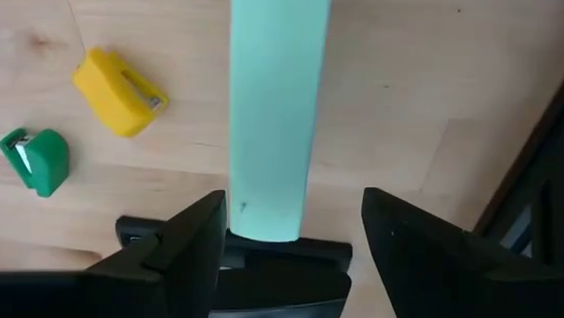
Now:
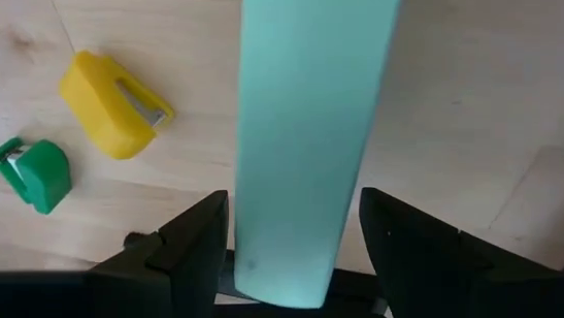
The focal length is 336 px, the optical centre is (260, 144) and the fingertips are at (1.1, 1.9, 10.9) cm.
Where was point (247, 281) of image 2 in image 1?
[239, 220]
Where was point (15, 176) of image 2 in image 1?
[21, 162]
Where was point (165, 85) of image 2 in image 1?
[162, 77]
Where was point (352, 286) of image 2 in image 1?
[320, 251]
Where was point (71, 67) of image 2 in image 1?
[85, 61]
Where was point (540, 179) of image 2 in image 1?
[454, 146]
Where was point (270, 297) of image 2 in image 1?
[257, 235]
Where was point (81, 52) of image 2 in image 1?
[94, 48]
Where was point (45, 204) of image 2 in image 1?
[47, 188]
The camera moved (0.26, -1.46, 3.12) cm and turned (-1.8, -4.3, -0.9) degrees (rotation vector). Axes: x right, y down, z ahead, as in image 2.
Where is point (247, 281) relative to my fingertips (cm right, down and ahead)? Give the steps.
Match in image 1: (239, 220)
Lens distortion: small
Without the rotation = (239, 220) rotated by (1.8, 4.3, 0.9) degrees = (263, 209)
Disparity in y = 209 - 281 = -72 px
Pixels from centre = 209 - 144 = 65 px
Depth = (focal length * move down - pixels from centre * move ahead) / disparity = (336 * (-1.46) - 65 * 3.12) / (-72) = (-490.56 - 202.8) / (-72) = -693.36 / (-72) = 9.6 cm
Right of the camera = (x - centre x) * depth / focal length = (247 - 260) * 9.6 / 336 = -0.4 cm
Down from the camera = (y - centre y) * depth / focal length = (281 - 144) * 9.6 / 336 = 3.9 cm
From the fingertips = (right, down, depth) - fingertips = (-0.4, 3.9, 9.6) - (1.1, 1.9, 10.9) = (-1.5, 2.0, -1.3) cm
Between the fingers? maybe
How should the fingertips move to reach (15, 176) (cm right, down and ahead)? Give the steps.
Match in image 1: (21, 162)
Lens distortion: small
Without the rotation = (21, 162) rotated by (1.8, 4.3, 0.9) degrees = (57, 147)
Disparity in x = 57 - 15 = 42 px
Pixels from centre = 57 - 260 = -203 px
Depth = (focal length * move right - pixels from centre * move ahead) / disparity = (336 * 0.26 - (-203) * 3.12) / 42 = (87.36 - (-633.36)) / 42 = 720.72 / 42 = 17.2 cm
Right of the camera = (x - centre x) * depth / focal length = (15 - 260) * 17.2 / 336 = -12.5 cm
Down from the camera = (y - centre y) * depth / focal length = (176 - 144) * 17.2 / 336 = 1.6 cm
From the fingertips = (right, down, depth) - fingertips = (-12.5, 1.6, 17.2) - (1.1, 1.9, 10.9) = (-13.6, -0.3, 6.3) cm
Between the fingers? no
